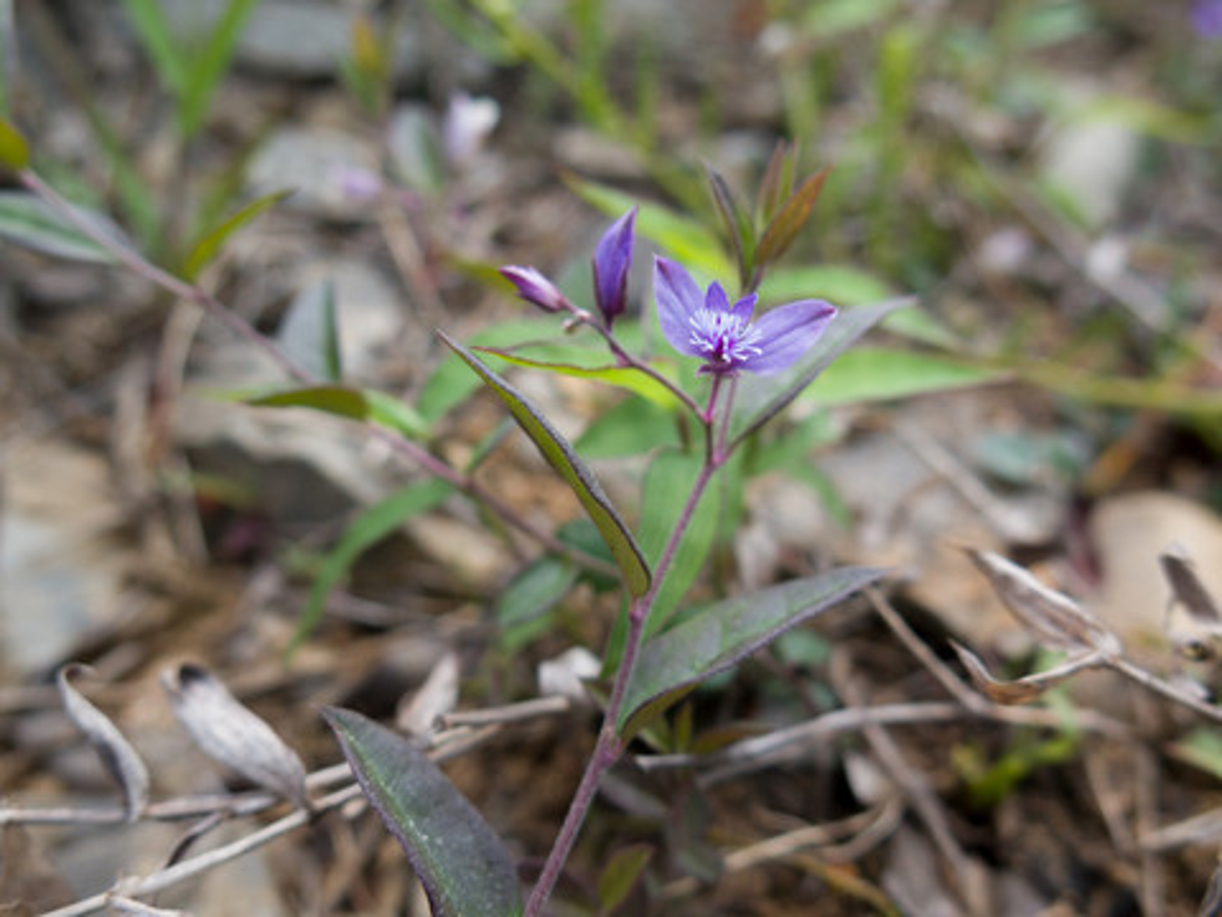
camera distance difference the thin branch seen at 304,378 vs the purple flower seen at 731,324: 4 cm.
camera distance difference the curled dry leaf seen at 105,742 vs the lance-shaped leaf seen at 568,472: 2 cm.
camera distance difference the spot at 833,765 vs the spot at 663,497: 4 cm.
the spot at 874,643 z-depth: 21 cm.
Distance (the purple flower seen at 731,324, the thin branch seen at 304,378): 6 cm.
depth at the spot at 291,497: 24 cm.
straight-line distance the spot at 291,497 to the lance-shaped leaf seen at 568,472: 13 cm.
